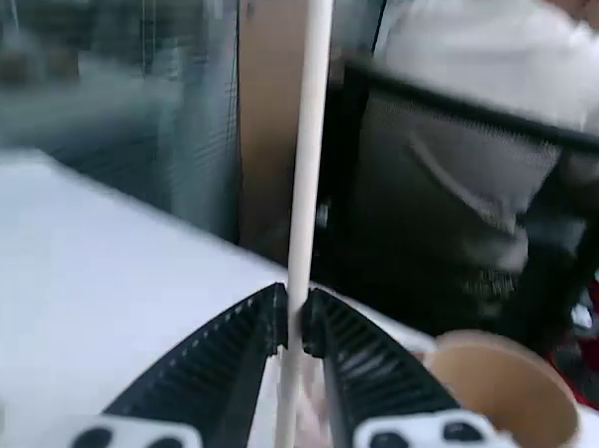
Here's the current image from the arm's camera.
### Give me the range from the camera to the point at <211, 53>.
Estimated at 1217 millimetres.

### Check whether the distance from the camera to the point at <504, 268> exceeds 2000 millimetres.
No

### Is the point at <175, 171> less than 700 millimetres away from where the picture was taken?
No

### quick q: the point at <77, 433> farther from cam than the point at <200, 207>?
No

